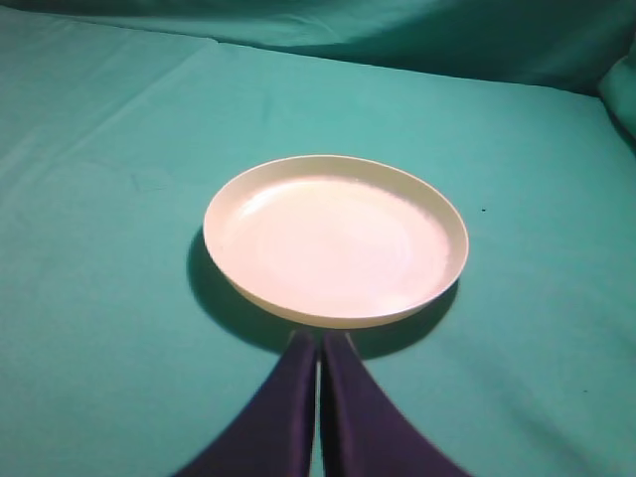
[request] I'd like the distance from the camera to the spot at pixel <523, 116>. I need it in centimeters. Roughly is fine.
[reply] 56 cm
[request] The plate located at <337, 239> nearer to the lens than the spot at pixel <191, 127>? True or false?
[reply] true
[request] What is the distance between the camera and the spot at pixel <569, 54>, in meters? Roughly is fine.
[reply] 0.63 m
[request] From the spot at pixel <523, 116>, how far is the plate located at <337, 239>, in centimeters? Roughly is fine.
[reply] 33 cm
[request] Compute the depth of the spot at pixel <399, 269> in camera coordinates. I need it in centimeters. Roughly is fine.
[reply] 34 cm
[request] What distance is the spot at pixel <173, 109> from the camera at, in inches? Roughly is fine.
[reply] 21 in
